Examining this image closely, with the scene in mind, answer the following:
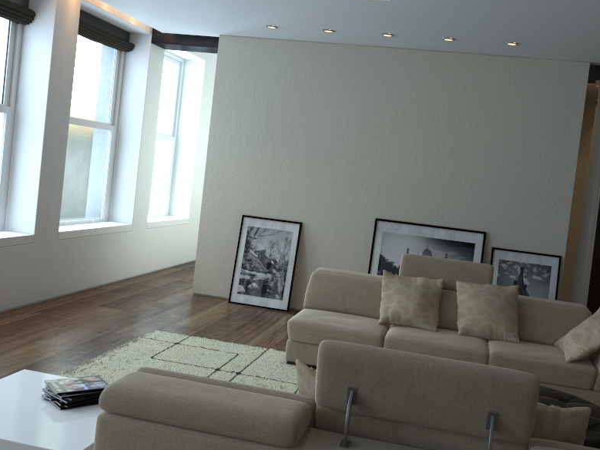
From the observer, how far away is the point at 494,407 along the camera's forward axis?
7.84 feet

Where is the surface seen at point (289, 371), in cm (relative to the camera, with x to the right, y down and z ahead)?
(-8, 112, 530)

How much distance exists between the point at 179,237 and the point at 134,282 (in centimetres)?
171

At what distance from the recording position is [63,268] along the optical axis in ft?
23.3

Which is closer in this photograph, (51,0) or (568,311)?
(568,311)

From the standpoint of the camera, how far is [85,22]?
290 inches

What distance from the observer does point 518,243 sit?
712 cm

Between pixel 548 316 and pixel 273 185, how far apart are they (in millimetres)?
3391

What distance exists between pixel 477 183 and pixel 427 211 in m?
0.60

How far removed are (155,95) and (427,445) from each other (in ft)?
22.6

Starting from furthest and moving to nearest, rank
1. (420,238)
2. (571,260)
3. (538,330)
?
(571,260) → (420,238) → (538,330)

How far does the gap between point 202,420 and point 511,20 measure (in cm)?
446

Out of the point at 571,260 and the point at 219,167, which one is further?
the point at 571,260

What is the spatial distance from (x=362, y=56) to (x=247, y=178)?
6.12 ft

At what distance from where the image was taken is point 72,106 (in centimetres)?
749

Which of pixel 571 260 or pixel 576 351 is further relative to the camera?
pixel 571 260

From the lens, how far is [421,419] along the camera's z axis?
2.48 meters

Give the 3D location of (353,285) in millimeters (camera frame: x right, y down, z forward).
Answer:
(468, 523, 5928)

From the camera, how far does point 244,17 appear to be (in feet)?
21.9

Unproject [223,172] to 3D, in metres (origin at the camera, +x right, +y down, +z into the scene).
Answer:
(-0.87, -0.61, 7.83)

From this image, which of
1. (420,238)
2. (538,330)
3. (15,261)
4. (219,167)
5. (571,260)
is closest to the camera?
(538,330)

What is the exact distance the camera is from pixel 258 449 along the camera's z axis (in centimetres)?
242

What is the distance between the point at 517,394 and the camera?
2357mm
